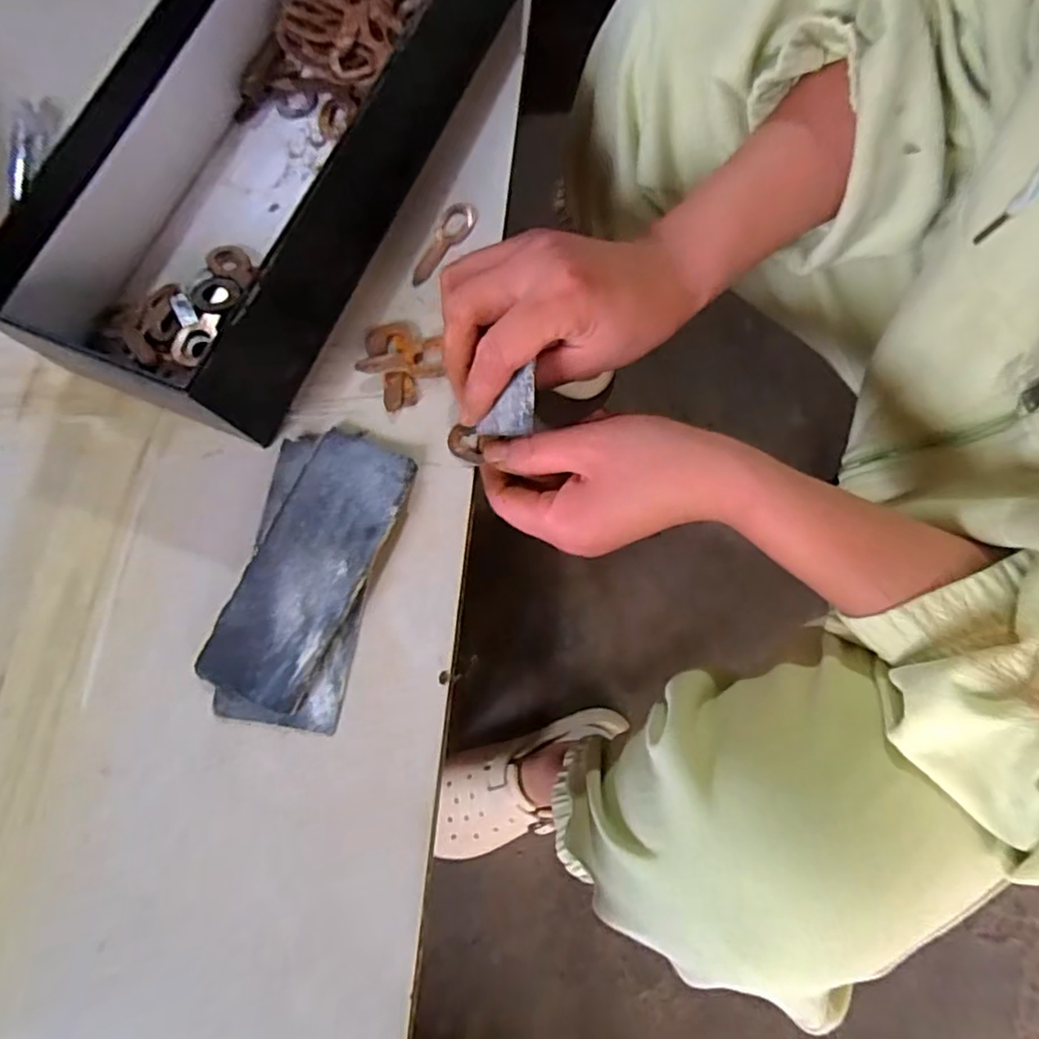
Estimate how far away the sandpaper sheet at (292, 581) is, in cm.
30.4
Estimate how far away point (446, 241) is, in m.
0.348
